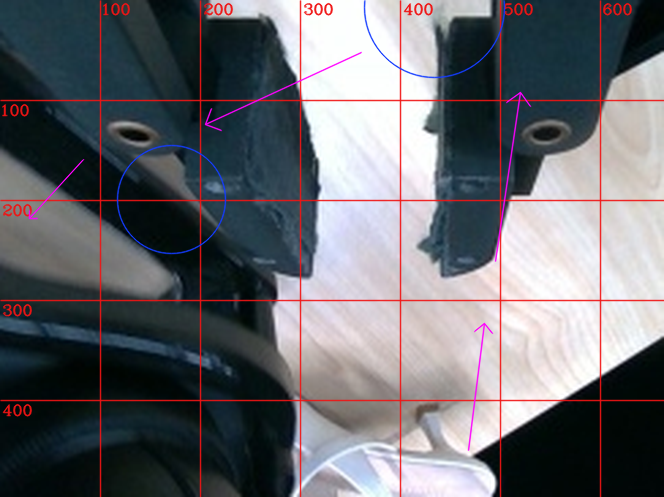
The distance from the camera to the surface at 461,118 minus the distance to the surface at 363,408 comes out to -0.318 metres.
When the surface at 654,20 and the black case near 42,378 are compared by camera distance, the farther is the black case near 42,378.
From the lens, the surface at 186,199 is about 0.282 metres away.
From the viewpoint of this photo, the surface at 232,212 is 0.087 metres away.
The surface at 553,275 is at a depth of 0.356 metres.
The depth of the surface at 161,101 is 0.070 metres.
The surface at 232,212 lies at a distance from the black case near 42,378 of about 0.121 metres.
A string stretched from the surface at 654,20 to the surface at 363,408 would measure 0.360 metres.
